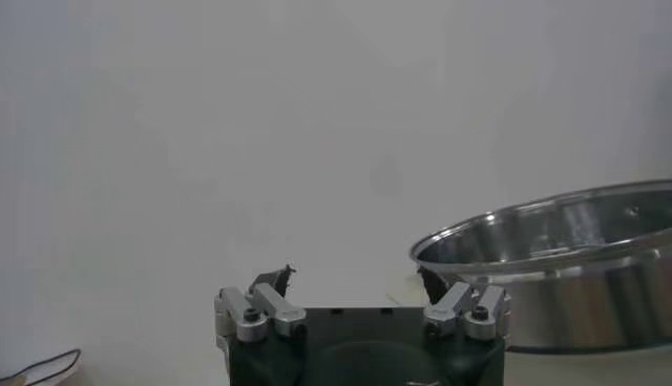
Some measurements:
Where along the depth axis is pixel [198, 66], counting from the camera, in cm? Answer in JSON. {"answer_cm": 64.7}
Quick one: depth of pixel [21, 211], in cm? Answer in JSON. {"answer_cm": 63.8}
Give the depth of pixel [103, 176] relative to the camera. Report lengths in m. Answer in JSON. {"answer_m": 0.648}
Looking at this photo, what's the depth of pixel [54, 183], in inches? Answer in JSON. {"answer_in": 25.2}
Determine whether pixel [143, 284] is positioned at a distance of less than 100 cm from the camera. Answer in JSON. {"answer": true}
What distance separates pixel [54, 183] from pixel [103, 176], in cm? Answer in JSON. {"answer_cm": 8.9}
